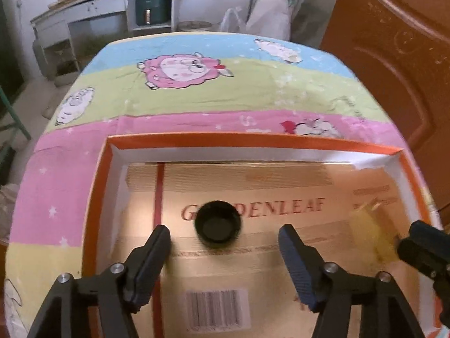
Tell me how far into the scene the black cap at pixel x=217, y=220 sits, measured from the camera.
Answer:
12.5 centimeters.
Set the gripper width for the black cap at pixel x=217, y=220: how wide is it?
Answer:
2.9 centimeters.
